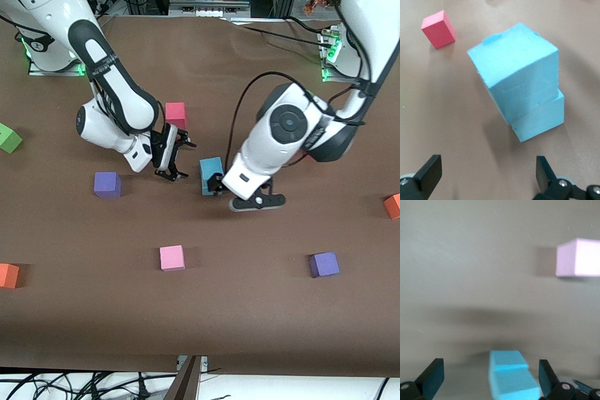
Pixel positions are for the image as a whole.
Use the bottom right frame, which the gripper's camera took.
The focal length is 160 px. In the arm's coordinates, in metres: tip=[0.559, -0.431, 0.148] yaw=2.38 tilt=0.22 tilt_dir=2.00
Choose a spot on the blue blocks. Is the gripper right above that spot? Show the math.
Blue blocks: pixel (511, 374)
Spot straight below the gripper: (480, 320)
Error right in the picture ≈ 0.041 m
Error up in the picture ≈ -0.070 m
Picture right, in the arm's axes = (cos(yaw), sin(yaw)) = (cos(2.38), sin(2.38)) = (-0.724, 0.690)
Picture up, in the arm's axes = (-sin(yaw), cos(yaw)) = (-0.690, -0.724)
Move = error right × picture right + error up × picture up = 0.041 × (-0.724, 0.690) + (-0.070) × (-0.690, -0.724) = (0.019, 0.079) m
Target = tip + move = (0.559, -0.431) + (0.019, 0.079) = (0.578, -0.352) m
Distance to move = √(0.019² + 0.079²) = 0.081 m
Lined up (within 0.02 m)? 0.081 ≥ 0.02, so no
